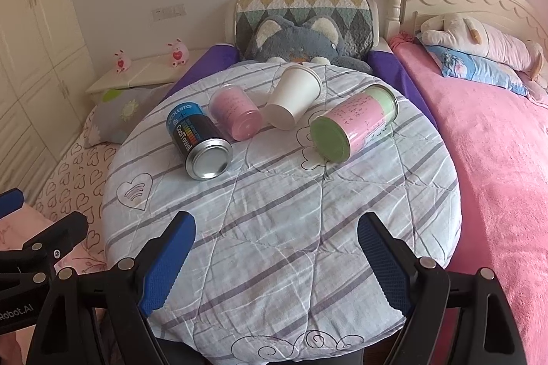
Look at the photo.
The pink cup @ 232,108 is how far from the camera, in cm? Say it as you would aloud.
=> Thirty-three centimetres.
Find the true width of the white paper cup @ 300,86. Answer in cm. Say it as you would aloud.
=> Six centimetres.
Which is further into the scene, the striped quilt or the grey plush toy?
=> The grey plush toy.
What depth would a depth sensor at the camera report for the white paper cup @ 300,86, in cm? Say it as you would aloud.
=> Thirty-six centimetres.
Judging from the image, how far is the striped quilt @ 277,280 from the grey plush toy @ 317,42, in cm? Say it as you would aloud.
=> Ninety-four centimetres.
